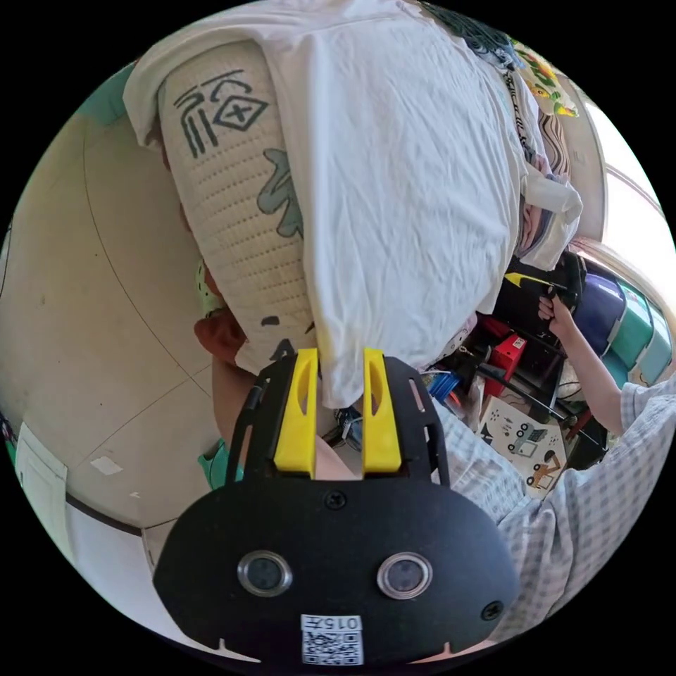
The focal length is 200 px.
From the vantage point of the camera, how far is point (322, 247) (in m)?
0.129

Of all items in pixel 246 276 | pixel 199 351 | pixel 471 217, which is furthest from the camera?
pixel 199 351

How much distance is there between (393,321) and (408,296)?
1.25 inches

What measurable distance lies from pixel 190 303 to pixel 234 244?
20.21 inches

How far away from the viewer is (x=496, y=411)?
823 millimetres

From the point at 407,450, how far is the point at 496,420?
1.149 meters

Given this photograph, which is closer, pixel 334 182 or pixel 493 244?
pixel 334 182

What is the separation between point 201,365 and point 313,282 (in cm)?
66.7

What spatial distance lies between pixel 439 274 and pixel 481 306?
0.283 meters

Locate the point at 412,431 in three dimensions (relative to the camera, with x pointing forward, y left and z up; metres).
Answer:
(0.071, -0.028, -0.034)

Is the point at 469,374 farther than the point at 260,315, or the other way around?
the point at 469,374

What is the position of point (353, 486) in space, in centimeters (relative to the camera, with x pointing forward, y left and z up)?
(4.9, -0.3, -4.1)

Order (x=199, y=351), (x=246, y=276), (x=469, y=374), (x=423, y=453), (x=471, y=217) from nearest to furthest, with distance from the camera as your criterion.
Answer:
(x=423, y=453), (x=246, y=276), (x=471, y=217), (x=199, y=351), (x=469, y=374)

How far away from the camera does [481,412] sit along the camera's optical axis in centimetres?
87.8

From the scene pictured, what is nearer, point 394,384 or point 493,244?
point 394,384

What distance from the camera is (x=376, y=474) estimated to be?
6.0 cm

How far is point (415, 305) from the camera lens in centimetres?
21.9

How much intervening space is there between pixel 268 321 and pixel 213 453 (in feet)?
3.376

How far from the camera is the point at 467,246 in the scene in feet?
0.742

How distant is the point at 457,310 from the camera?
286mm

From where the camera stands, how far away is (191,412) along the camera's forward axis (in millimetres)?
635

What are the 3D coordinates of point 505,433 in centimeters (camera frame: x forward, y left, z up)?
(76.5, -86.1, -46.5)

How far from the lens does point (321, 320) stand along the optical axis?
0.161 m
